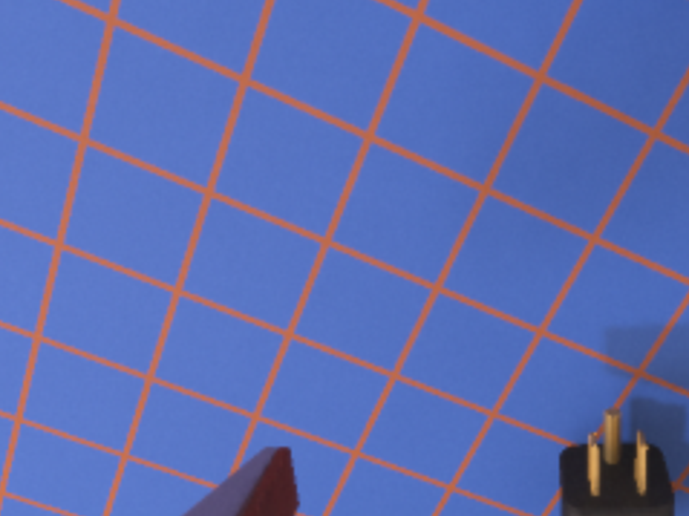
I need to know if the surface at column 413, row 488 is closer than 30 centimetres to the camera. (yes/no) Yes
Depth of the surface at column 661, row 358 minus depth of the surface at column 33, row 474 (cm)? -6.6 centimetres
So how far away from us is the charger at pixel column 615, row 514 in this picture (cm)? 17.1 centimetres
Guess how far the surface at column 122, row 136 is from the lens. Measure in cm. 18.8 centimetres
